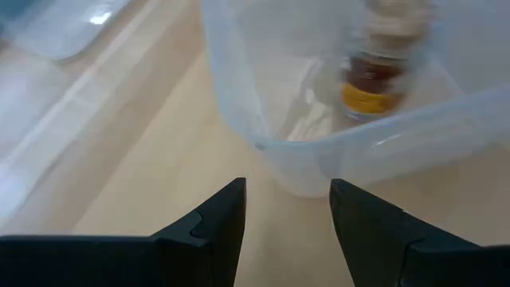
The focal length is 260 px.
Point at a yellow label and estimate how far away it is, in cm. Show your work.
Location: (367, 103)
Edges: (343, 95), (391, 108)
Size in pixels = √((391 - 343)² + (108 - 95)²) = 50 px
Actual size ≈ 2.8 cm
Depth = focal length · actual size / size in pixels = 260 · 2.8 / 50 = 14.6 cm
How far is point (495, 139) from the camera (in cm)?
14.0
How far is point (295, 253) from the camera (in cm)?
13.2
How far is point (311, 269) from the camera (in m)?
0.128
